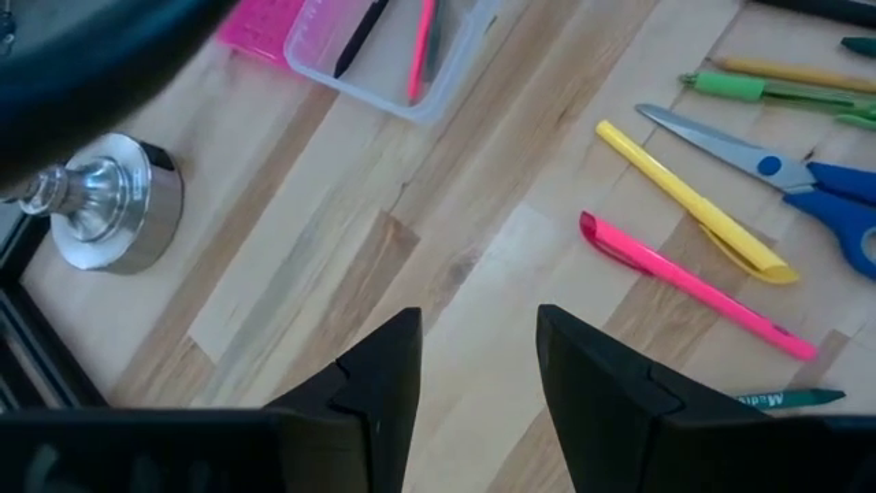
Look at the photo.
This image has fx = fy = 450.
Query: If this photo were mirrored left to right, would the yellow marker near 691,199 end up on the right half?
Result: no
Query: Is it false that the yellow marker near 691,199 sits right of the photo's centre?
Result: no
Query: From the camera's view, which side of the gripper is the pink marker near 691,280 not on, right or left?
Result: left
